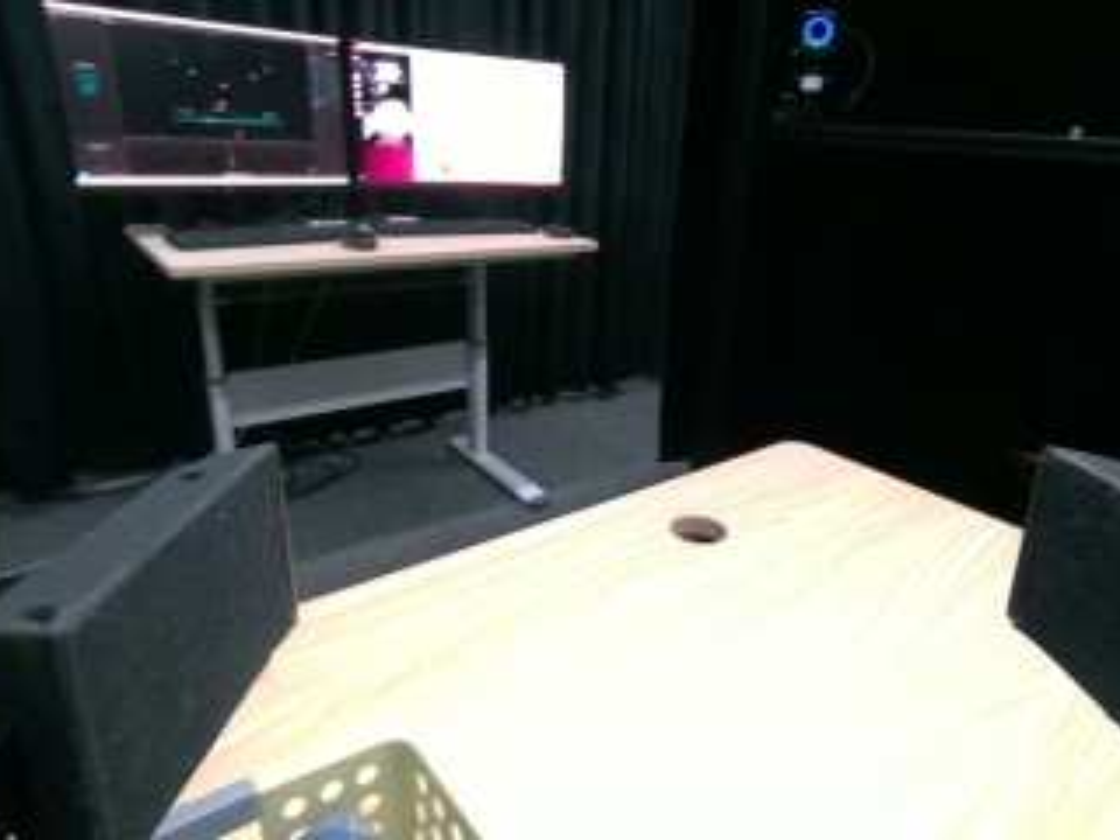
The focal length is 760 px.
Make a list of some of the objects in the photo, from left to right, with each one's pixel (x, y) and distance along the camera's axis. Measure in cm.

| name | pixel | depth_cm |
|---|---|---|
| computer monitor | [148, 99] | 163.3 |
| standing desk | [232, 400] | 197.4 |
| black keyboard | [239, 236] | 169.6 |
| black keyboard | [386, 225] | 199.5 |
| olive green plastic basket | [386, 789] | 32.3 |
| computer monitor | [421, 117] | 201.3 |

